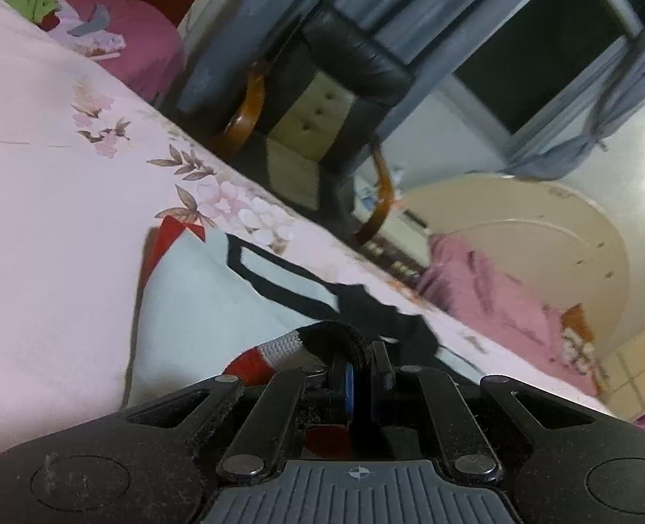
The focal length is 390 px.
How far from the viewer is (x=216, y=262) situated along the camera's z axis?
0.302 m

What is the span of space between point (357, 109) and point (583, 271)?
157.9cm

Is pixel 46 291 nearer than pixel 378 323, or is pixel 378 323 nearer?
pixel 46 291

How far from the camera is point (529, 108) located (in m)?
1.515

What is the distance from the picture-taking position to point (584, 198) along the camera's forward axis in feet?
5.287

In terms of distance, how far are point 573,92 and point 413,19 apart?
853 mm

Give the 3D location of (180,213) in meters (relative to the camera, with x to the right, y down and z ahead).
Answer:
(-0.122, -0.040, 0.322)

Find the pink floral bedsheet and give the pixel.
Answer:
(16,207)

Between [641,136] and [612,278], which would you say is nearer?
[641,136]

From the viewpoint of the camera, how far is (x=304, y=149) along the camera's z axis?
1305 millimetres

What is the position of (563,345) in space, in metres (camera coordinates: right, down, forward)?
(1.355, 0.486, 1.920)

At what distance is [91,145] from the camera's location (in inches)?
11.52

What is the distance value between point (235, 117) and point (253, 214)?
660 mm

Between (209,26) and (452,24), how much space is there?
900 millimetres

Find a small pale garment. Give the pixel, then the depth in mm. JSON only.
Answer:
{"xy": [200, 303], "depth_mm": 270}

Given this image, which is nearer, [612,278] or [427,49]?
[427,49]

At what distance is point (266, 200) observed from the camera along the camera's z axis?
407 millimetres

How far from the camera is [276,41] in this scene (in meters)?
1.213

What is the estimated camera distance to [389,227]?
5.160ft
